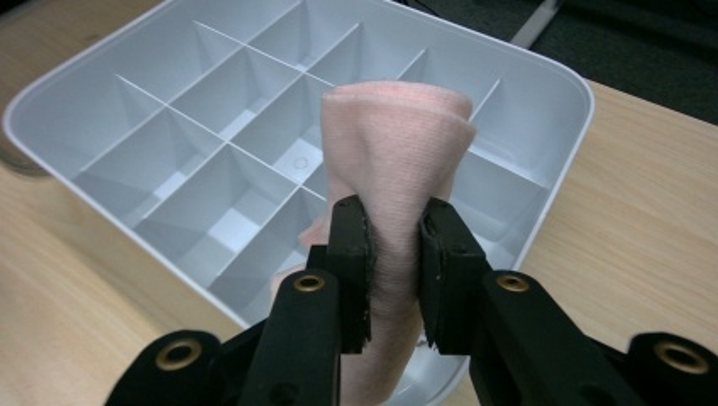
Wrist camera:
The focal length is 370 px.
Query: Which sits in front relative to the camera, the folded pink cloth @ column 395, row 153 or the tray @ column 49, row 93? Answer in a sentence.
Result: Looking at the folded pink cloth @ column 395, row 153 and the tray @ column 49, row 93, what sits nearer the lens is the folded pink cloth.
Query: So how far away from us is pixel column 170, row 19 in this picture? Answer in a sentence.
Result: As far as I can tell, pixel column 170, row 19 is 11.4 in from the camera.
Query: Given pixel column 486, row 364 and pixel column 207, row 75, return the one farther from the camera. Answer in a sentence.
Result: For pixel column 486, row 364 versus pixel column 207, row 75, the deeper object is pixel column 207, row 75.
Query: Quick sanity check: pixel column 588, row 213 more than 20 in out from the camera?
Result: Nope
